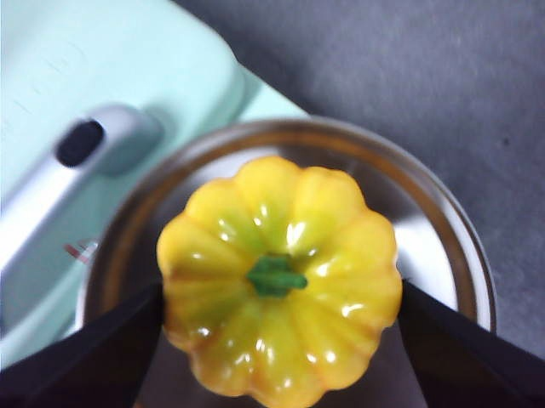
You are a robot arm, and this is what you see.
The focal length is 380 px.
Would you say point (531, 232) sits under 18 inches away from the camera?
yes
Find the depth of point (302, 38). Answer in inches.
11.8 inches
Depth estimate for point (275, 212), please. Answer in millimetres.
105 millimetres
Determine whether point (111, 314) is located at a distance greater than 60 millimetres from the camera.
yes
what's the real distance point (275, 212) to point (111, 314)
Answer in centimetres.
5.0 centimetres
